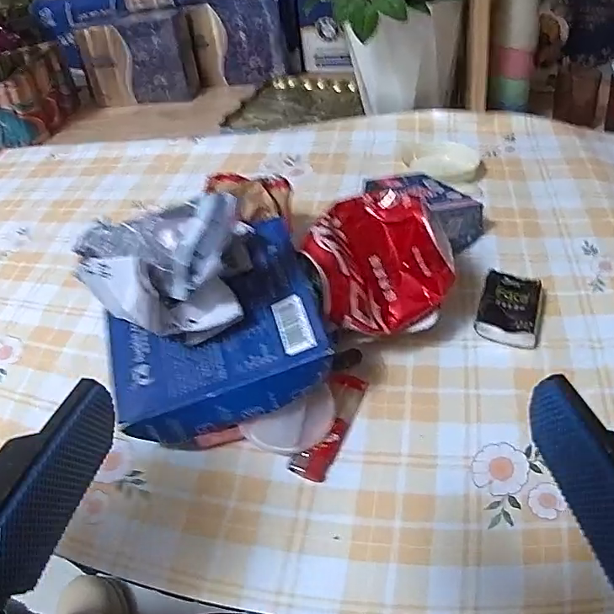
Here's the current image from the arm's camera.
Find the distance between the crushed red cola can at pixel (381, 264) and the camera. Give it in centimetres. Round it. 36cm
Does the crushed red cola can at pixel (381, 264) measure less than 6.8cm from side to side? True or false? false
